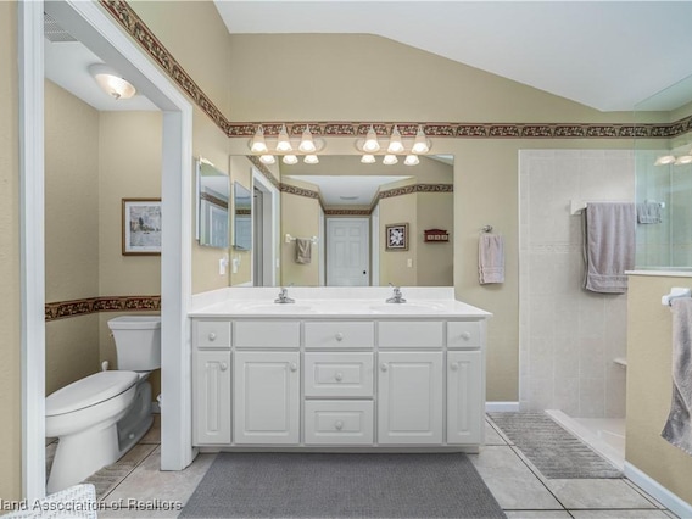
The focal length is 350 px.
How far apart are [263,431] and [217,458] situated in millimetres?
328

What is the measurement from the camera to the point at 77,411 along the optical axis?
1.77 m

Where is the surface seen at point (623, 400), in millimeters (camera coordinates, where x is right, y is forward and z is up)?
(2137, 2686, -1084)

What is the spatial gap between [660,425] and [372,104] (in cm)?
259

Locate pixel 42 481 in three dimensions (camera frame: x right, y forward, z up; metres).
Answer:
(-0.90, 1.05, -0.66)

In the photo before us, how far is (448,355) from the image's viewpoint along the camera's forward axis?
2.00 m

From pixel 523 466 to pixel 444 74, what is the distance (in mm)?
2677

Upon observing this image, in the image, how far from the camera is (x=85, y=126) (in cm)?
253

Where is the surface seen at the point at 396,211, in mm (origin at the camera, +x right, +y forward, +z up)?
(388, 2683, 368)

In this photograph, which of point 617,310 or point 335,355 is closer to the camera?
point 335,355

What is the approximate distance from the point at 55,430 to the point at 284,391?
1.11m

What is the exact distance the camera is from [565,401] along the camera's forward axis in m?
2.69

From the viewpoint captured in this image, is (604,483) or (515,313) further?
(515,313)

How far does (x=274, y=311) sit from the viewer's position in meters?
2.12

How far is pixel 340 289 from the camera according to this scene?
106 inches

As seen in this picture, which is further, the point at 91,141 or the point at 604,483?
the point at 91,141

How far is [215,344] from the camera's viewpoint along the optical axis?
79.4 inches

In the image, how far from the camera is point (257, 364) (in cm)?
201

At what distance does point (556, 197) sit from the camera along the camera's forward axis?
2.70m

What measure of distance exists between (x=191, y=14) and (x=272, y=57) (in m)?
0.71

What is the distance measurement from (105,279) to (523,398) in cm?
329
